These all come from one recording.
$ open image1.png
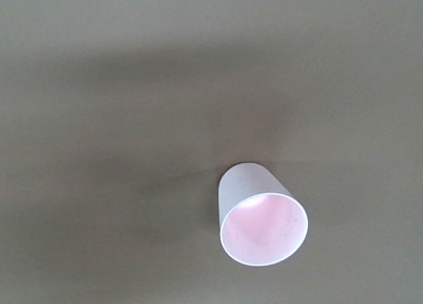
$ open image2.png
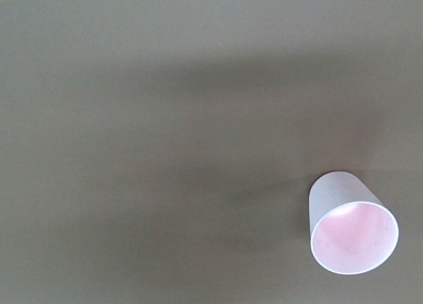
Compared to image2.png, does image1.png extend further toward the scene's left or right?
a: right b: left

a

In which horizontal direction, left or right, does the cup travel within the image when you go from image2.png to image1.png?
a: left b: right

a

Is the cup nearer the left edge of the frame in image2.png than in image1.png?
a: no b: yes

a

